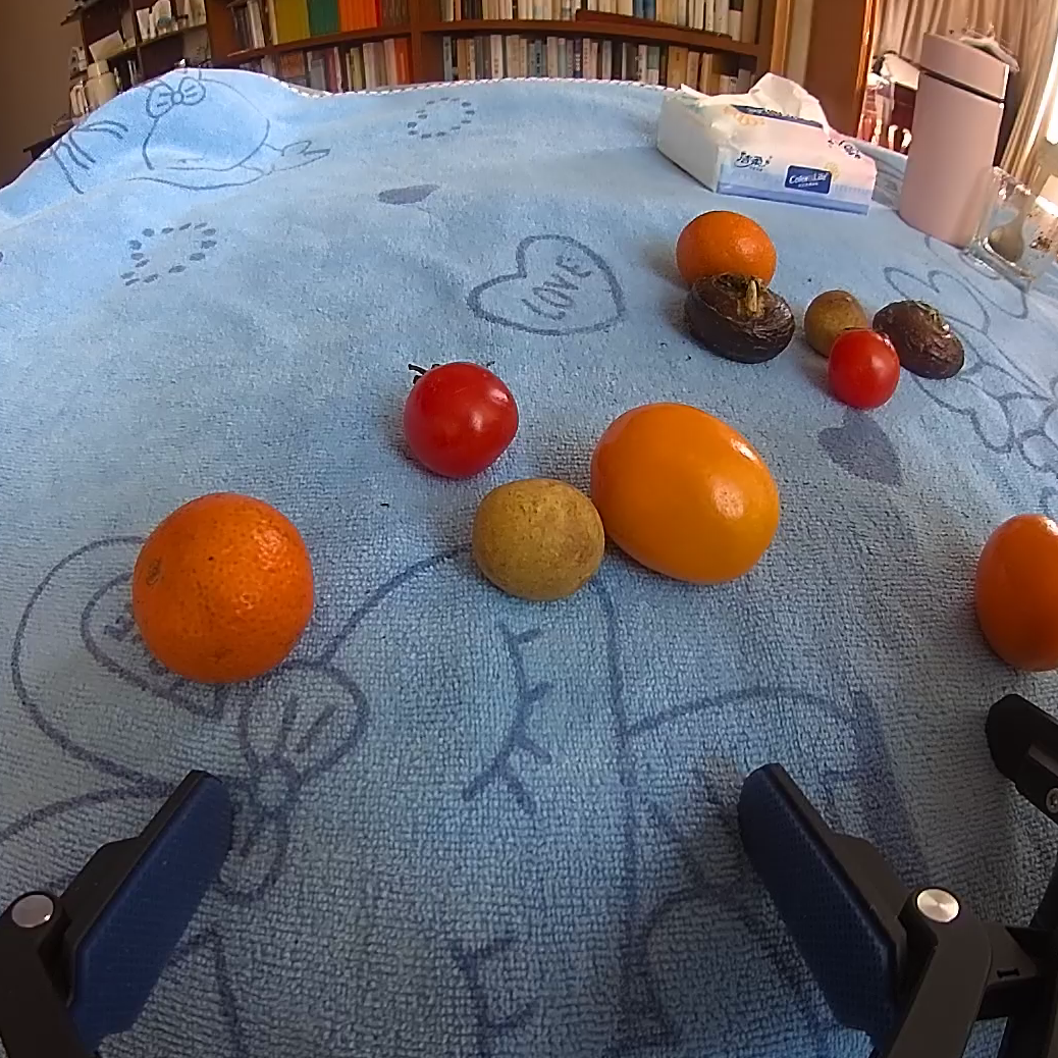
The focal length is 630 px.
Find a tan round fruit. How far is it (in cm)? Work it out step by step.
Location: (540, 538)
Endpoints: (472, 539), (604, 539)
Apparent span = 604 − 472 = 132 px
True span ≈ 2.7 cm
Depth = focal length × true span / apparent span = 630 × 2.7 / 132 = 12.9 cm
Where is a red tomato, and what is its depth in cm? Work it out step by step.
Location: (461, 410)
Endpoints: (417, 459), (498, 378)
Apparent span = √((498 − 417)² + (459 − 378)²) = 115 px
True span ≈ 2.8 cm
Depth = focal length × true span / apparent span = 630 × 2.8 / 115 = 15.3 cm
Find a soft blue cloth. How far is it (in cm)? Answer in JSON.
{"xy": [489, 934], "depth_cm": 9.3}
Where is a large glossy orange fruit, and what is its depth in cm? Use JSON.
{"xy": [223, 575], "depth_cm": 10.5}
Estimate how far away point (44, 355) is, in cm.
18.6
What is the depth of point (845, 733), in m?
0.115
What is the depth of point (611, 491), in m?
0.129
